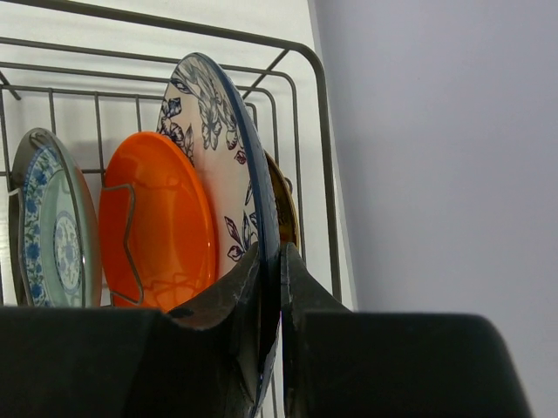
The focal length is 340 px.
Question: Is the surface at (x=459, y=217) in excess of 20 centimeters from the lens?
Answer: Yes

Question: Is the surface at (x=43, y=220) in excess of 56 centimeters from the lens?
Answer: No

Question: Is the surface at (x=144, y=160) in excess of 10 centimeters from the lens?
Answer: Yes

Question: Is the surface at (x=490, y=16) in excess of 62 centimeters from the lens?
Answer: No

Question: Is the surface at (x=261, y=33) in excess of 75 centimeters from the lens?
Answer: No

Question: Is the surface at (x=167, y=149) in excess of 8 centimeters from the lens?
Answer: Yes

